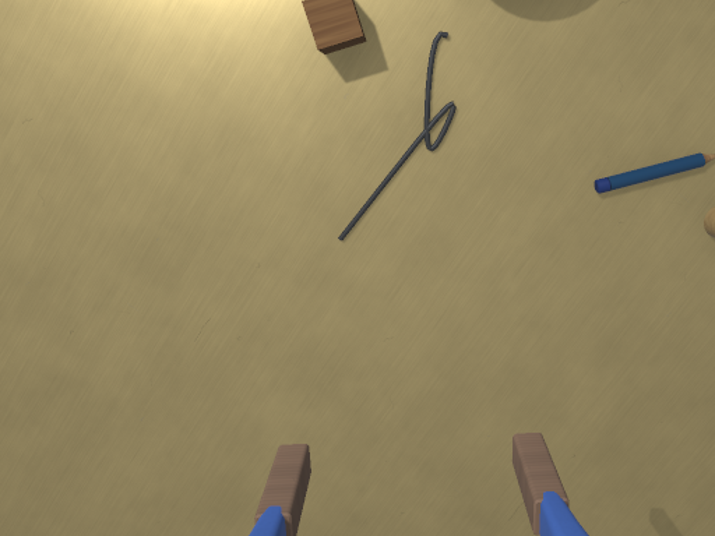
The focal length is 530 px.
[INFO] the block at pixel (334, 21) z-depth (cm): 35.7
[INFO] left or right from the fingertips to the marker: right
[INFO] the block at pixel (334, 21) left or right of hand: left
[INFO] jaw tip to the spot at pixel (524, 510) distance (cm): 37.9
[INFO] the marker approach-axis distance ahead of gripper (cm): 25.6
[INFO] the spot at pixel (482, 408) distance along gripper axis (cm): 26.0
